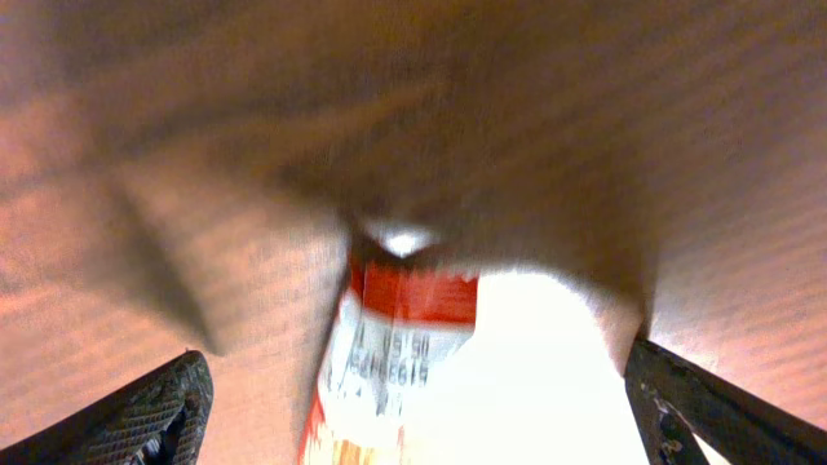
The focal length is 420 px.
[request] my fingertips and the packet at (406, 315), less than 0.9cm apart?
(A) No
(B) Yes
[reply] A
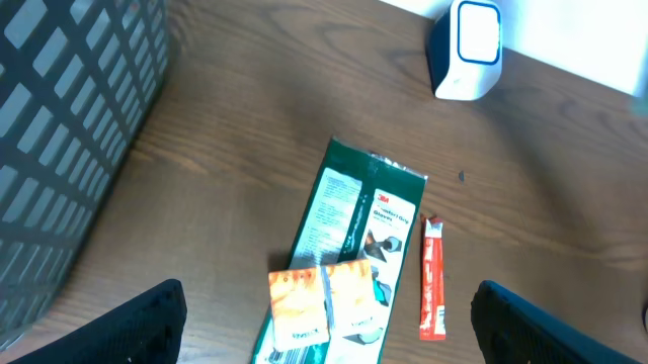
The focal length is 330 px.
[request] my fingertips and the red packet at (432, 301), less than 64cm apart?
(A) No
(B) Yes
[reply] B
